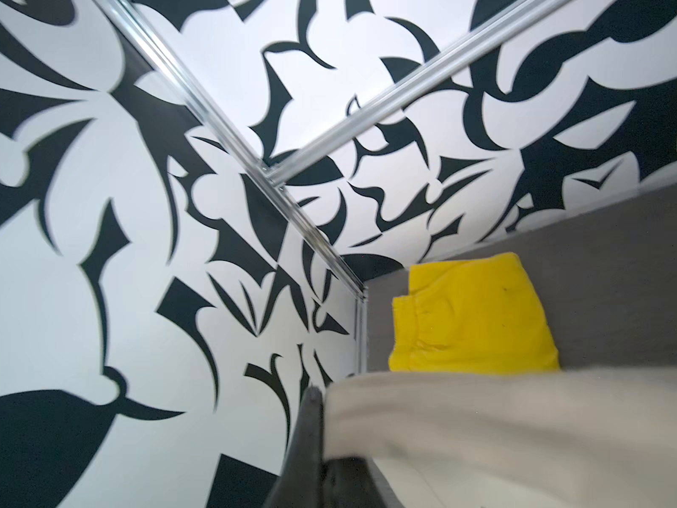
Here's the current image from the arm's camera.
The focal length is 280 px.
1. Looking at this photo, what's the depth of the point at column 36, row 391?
about 10 inches
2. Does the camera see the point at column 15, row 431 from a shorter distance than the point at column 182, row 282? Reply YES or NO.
YES
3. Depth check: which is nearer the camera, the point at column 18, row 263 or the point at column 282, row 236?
the point at column 18, row 263
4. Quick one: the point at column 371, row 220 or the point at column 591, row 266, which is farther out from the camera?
the point at column 371, row 220
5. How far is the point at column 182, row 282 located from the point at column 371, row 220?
about 18 inches
